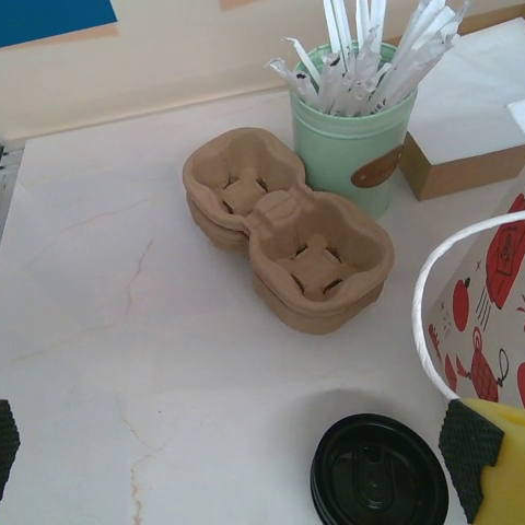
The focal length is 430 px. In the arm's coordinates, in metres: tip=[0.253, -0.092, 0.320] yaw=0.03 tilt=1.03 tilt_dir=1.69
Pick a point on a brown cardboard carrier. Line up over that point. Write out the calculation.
Brown cardboard carrier: at (321, 256)
Going straight down, the gripper lands at: (281, 505)
Offset right in the picture ≈ 0.055 m
Offset up in the picture ≈ 0.198 m
Picture right, in the arm's axes = (cos(yaw), sin(yaw)) = (cos(0.03), sin(0.03)) = (1.000, 0.030)
Picture up, in the arm's axes = (-sin(yaw), cos(yaw)) = (-0.030, 1.000)
Move = offset right * picture right + offset up * picture up = 0.055 * (1.000, 0.030) + 0.198 * (-0.030, 1.000) = (0.049, 0.200) m
Goal = tip + move = (0.253, -0.092) + (0.049, 0.200) = (0.302, 0.108) m
Distance to move = sqrt(0.049^2 + 0.200^2) = 0.206 m
Lined up already (within 0.02 m)? 0.206 >= 0.02, so no
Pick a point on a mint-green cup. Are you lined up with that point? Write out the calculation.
Mint-green cup: at (335, 147)
Going straight down, the gripper lands at: (281, 505)
Offset right in the picture ≈ 0.074 m
Offset up in the picture ≈ 0.263 m
Picture right, in the arm's axes = (cos(yaw), sin(yaw)) = (cos(0.03), sin(0.03)) = (1.000, 0.030)
Picture up, in the arm's axes = (-sin(yaw), cos(yaw)) = (-0.030, 1.000)
Move = offset right * picture right + offset up * picture up = 0.074 * (1.000, 0.030) + 0.263 * (-0.030, 1.000) = (0.066, 0.265) m
Goal = tip + move = (0.253, -0.092) + (0.066, 0.265) = (0.319, 0.173) m
Distance to move = sqrt(0.066^2 + 0.265^2) = 0.273 m
Lined up (within 0.02 m)? 0.273 >= 0.02, so no
